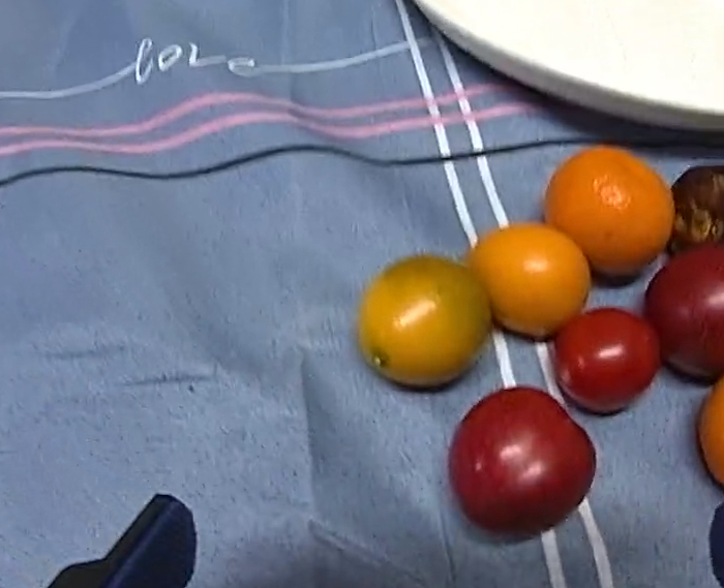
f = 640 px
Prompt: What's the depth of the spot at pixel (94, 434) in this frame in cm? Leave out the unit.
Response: 18.5

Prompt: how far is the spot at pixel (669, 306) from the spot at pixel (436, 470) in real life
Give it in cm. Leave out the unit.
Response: 8.6

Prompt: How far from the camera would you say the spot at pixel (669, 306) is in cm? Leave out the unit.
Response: 17.6

